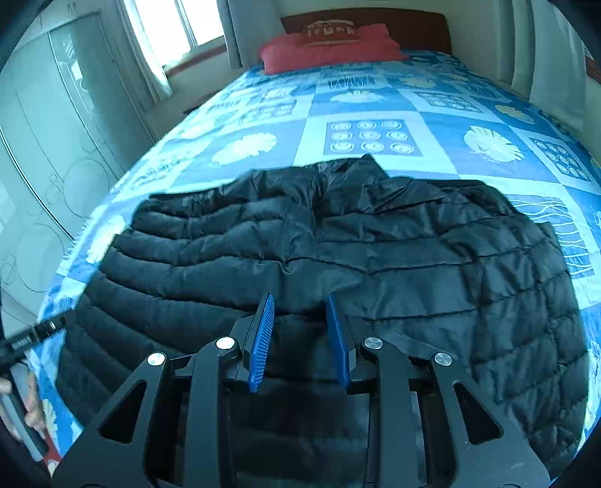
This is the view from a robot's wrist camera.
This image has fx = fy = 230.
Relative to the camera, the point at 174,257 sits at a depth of 7 in.
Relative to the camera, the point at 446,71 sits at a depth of 26 in.
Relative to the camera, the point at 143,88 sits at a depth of 55 in.
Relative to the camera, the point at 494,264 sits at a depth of 5 in.
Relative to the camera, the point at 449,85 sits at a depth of 20 in.
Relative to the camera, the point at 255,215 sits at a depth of 7 in.
